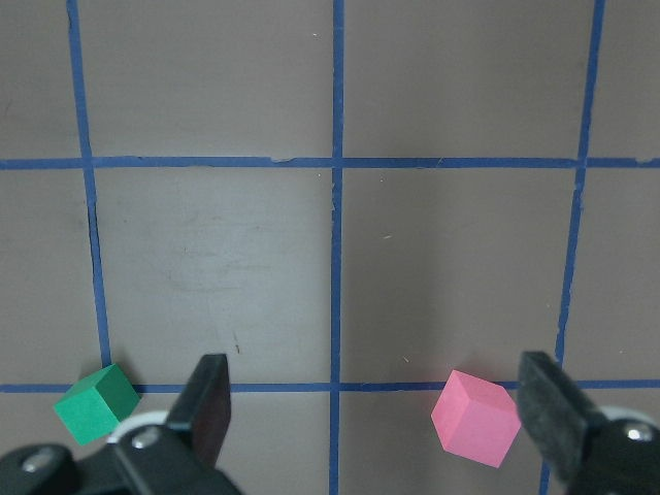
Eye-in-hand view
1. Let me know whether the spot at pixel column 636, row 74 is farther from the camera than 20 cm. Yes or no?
yes
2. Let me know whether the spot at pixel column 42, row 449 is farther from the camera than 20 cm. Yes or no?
no
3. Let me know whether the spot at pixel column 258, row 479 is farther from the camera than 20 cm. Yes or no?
yes
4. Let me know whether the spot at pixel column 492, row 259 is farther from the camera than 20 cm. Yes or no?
yes
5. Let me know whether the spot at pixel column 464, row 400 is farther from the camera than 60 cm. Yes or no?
no
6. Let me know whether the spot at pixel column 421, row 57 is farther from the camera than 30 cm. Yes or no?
yes
